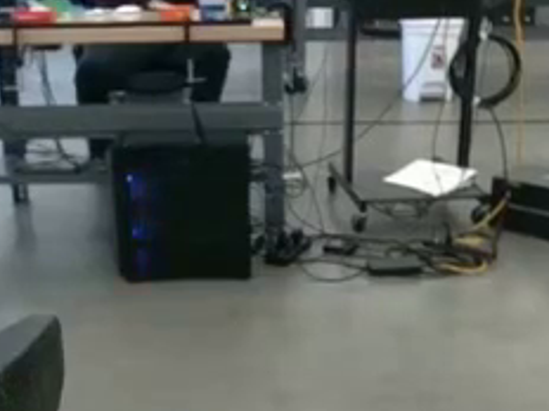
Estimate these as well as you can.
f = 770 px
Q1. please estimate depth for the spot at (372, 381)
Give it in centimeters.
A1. 181.3 centimeters.

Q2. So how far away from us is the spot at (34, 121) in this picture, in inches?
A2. 89.5 inches.

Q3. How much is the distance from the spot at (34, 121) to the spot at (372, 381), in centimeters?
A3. 124.2 centimeters.

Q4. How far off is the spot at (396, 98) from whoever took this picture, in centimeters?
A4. 396.4 centimeters.

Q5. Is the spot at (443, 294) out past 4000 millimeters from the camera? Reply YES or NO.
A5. NO.

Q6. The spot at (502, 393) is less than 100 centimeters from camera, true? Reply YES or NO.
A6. NO.

